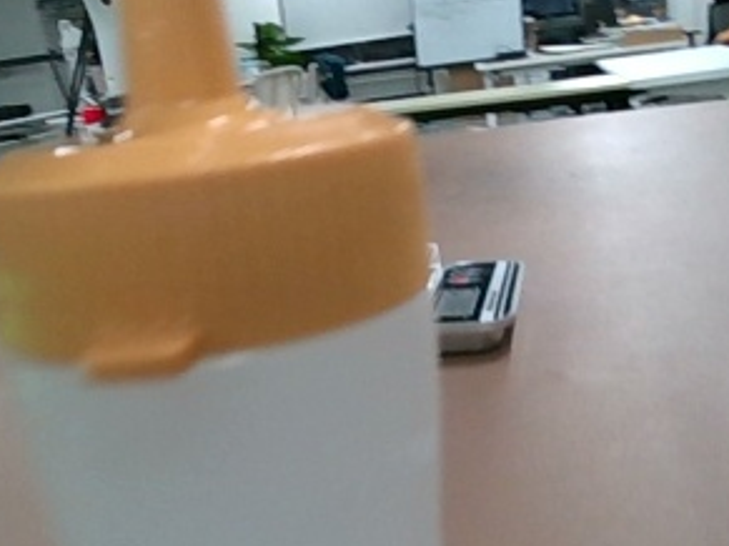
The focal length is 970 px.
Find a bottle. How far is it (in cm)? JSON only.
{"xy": [206, 281], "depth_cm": 8.9}
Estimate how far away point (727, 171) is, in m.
0.97
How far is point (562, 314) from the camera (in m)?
0.57
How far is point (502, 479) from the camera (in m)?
0.37
